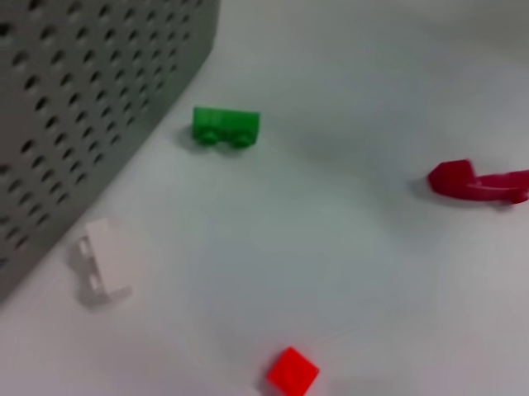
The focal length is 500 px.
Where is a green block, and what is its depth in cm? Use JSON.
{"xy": [216, 125], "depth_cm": 23.3}
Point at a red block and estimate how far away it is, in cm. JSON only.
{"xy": [293, 374], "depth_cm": 20.0}
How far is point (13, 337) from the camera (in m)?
0.203
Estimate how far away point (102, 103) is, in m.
0.172
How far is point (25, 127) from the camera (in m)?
0.142
